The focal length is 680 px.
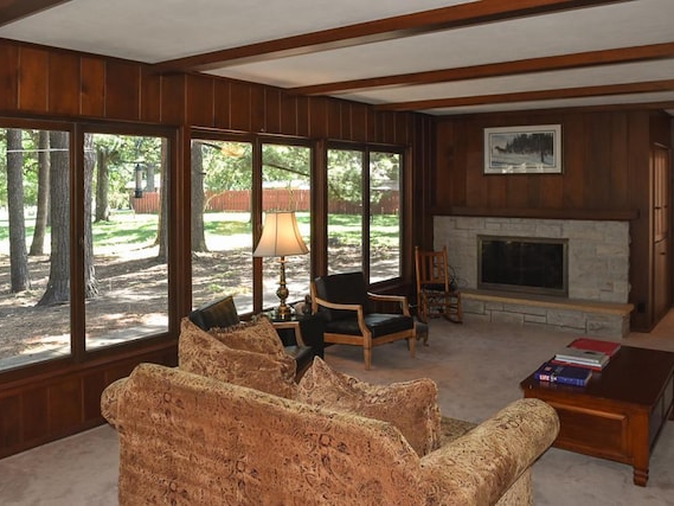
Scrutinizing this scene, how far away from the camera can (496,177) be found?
26.6 ft

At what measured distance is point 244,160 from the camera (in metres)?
5.78

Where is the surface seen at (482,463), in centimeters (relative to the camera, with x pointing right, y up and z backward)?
(46, -66, -214)

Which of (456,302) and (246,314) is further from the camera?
(456,302)

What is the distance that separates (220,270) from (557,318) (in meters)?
3.88

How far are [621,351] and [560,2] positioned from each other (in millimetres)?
2665

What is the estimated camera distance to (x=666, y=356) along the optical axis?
4.54 meters

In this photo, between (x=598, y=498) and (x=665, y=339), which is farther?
(x=665, y=339)

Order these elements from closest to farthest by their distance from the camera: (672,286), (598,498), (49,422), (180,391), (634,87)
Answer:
(180,391)
(598,498)
(49,422)
(634,87)
(672,286)

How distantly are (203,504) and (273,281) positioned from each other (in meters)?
3.64

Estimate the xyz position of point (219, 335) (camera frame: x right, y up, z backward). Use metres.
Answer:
(-0.58, -0.41, -3.37)

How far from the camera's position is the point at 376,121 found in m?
7.24

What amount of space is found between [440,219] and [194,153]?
396 centimetres

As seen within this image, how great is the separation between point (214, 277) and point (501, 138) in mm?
4115

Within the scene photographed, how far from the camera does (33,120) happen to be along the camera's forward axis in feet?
13.6

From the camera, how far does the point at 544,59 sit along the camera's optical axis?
15.0 ft

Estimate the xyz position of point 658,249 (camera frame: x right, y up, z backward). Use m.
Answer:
(3.68, 0.04, -7.79)

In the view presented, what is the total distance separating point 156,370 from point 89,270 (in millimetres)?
2113

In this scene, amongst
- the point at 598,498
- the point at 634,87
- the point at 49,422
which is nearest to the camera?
the point at 598,498

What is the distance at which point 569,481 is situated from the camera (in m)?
3.62

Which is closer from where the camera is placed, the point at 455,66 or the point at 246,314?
the point at 455,66

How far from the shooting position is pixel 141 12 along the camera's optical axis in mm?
3425

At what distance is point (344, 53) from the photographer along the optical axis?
448 cm
